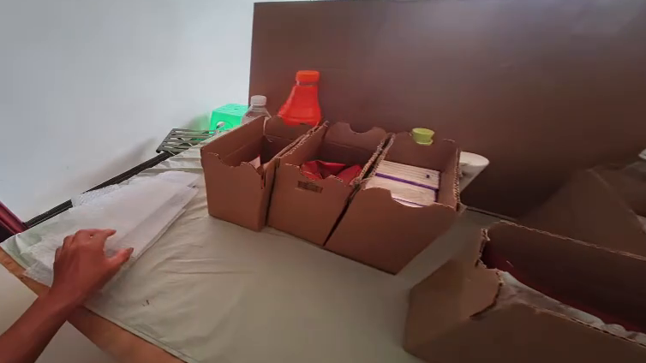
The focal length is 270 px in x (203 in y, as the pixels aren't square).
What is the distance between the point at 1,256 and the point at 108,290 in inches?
9.07

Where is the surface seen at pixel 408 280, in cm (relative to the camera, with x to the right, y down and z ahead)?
(11.9, 19.7, 46.8)

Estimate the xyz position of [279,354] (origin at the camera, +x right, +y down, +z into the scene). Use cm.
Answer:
(-4.9, 27.0, 31.3)

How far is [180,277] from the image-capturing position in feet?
1.170

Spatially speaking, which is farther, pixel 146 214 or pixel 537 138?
pixel 537 138

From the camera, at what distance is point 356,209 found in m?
0.401

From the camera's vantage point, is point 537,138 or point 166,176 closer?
point 166,176

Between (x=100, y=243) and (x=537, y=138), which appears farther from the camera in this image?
(x=537, y=138)

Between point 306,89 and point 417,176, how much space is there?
0.917ft

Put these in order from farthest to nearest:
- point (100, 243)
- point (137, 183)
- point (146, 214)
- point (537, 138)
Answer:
1. point (537, 138)
2. point (137, 183)
3. point (146, 214)
4. point (100, 243)

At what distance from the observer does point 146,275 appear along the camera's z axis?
34.3 centimetres

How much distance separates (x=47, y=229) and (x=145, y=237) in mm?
204

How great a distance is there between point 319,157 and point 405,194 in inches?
8.09

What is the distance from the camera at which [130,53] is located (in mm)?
1416

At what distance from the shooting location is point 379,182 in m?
0.485

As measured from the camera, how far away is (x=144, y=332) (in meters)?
0.280

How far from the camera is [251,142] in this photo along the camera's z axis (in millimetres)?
510

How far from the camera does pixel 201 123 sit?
5.026 ft

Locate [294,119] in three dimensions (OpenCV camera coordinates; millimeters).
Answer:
(-56, -159, 542)

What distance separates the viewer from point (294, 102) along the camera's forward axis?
0.535m

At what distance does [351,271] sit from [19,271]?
0.533m

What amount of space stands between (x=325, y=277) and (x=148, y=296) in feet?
0.871

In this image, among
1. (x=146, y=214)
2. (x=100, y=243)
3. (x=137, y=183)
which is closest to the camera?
(x=100, y=243)
